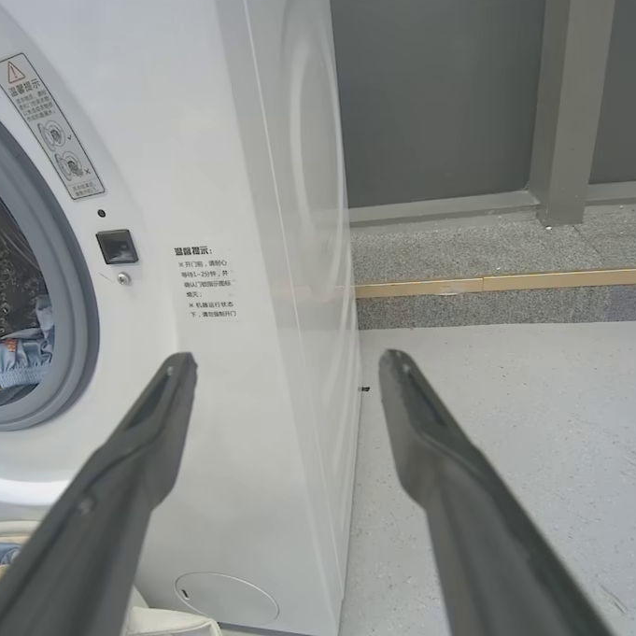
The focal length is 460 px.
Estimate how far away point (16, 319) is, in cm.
47.4
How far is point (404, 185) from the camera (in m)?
1.197
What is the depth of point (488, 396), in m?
0.798
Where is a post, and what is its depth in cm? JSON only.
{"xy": [566, 95], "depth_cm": 95.0}
